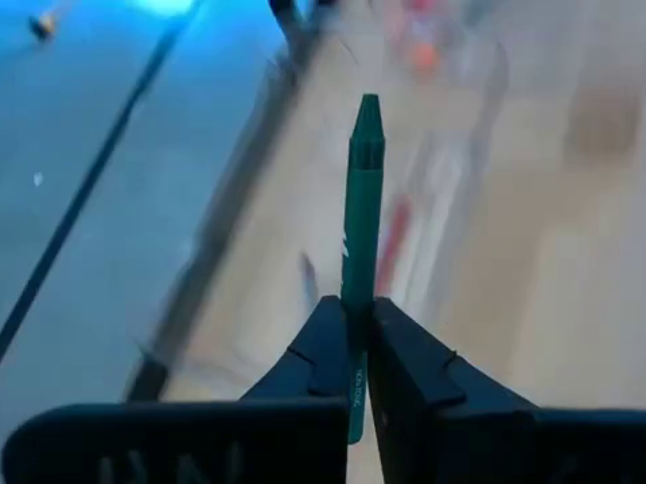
* **farther from viewpoint point column 106, row 149 vs the green crayon located at column 362, row 188:** point column 106, row 149
* **point column 525, row 186 depth:** 330 mm
* **camera-to-point column 464, row 338 distance:** 302 mm
* **distance camera to point column 205, row 328:** 361 mm
* **farther one between point column 582, row 191 and point column 276, row 163:** point column 276, row 163
* **depth of point column 164, row 369:** 356 mm
